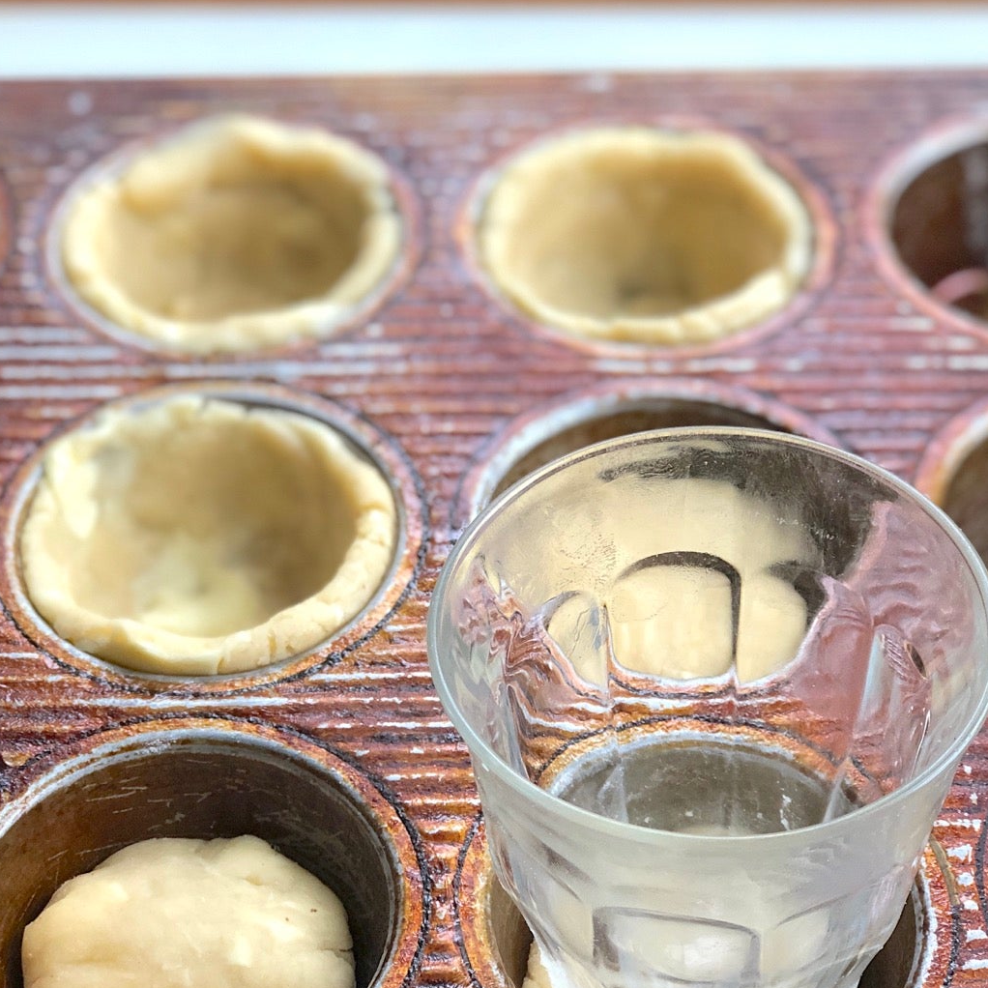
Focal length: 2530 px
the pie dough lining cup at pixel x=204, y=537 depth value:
448 mm
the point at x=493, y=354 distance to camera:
440 mm
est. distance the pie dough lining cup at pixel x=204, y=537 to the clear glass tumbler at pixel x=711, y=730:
110 mm
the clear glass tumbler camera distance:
382 mm
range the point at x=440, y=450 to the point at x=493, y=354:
26 mm
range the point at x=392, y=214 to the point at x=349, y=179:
15 mm
